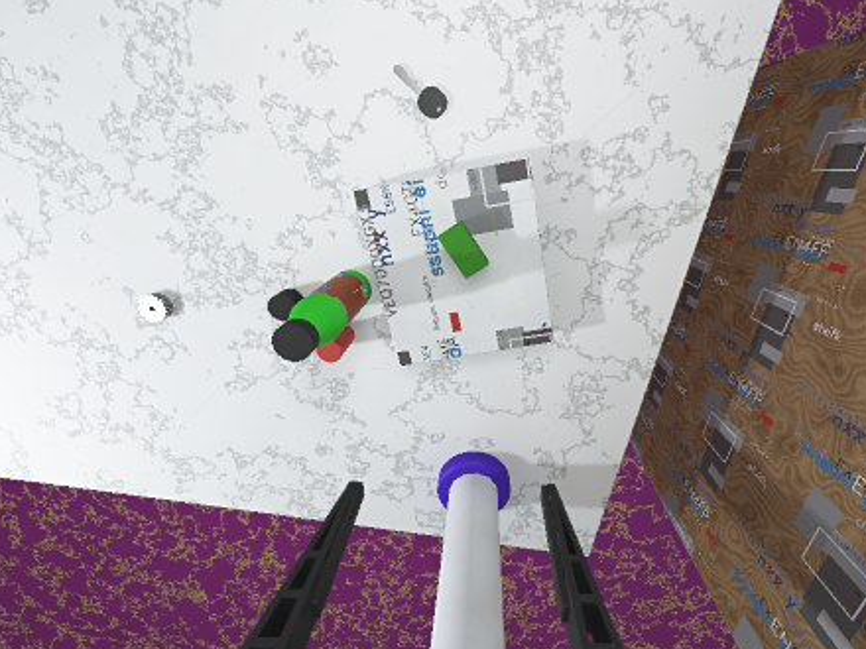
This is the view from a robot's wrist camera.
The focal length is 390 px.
Input: Test item: indicate whether pixel (500, 65) is located left or right of the gripper.
Options: right | left
Output: right
Input: Test item: indicate whether the cylinder is located left or right of the gripper.
Options: left | right
Output: left
Input: Test item: indicate whether the key is located left or right of the gripper.
Options: left | right
Output: left
Input: Test item: indicate whether the cap is located left or right of the gripper.
Options: left | right
Output: left
Input: Test item: indicate whether the box @ (433, 282) is located left or right of the gripper.
Options: right | left
Output: left
